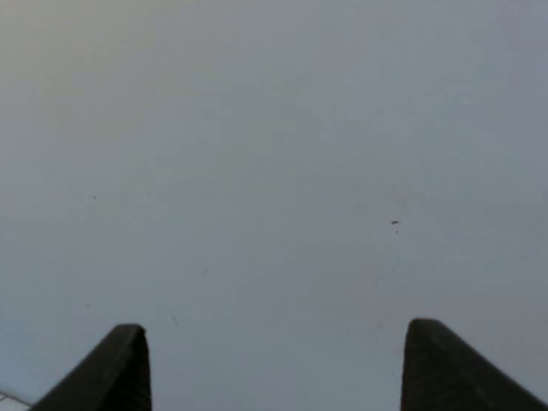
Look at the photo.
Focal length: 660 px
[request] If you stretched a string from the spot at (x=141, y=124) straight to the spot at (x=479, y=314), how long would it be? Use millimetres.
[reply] 268 millimetres.
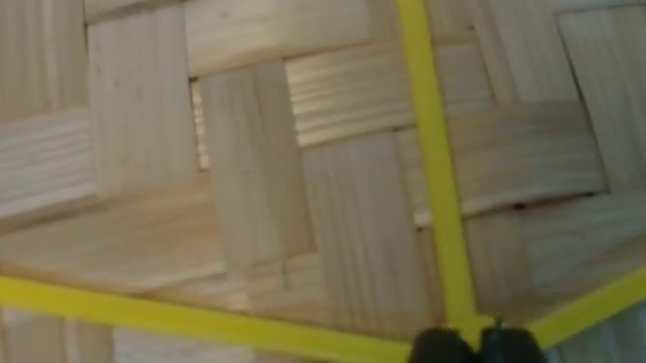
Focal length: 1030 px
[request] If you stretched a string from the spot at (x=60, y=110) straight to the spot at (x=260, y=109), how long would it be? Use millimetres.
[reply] 29 millimetres.
